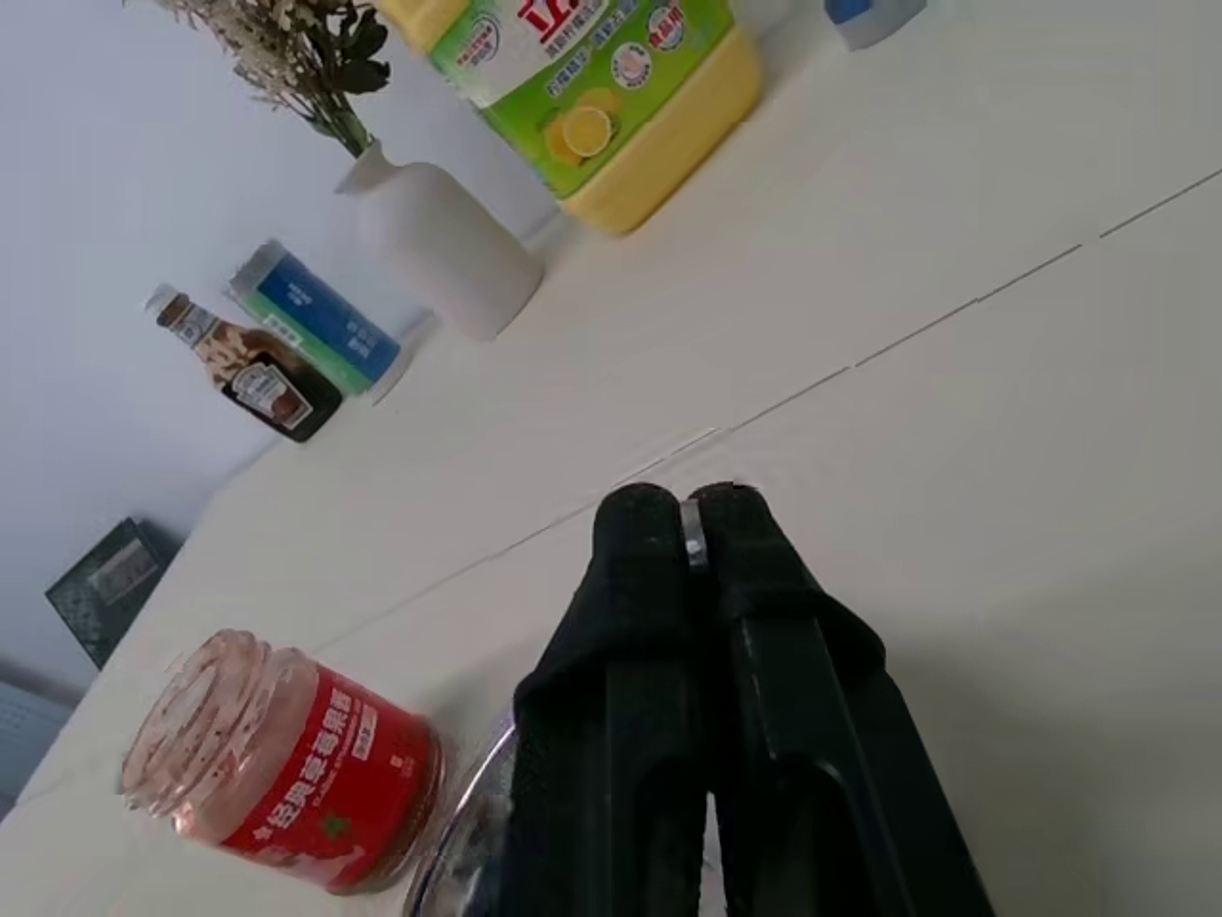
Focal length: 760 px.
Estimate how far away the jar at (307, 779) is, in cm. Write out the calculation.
Actual size: about 9.4 cm
Opposite edges: (160, 700), (415, 837)
Apparent size = sqrt((415 - 160)^2 + (837 - 700)^2) = 289 px
Depth = focal length * actual size / apparent size = 760 * 9.4 / 289 = 24.7 cm
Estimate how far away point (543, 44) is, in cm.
40.1
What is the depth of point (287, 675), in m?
0.236
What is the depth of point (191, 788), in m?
0.218
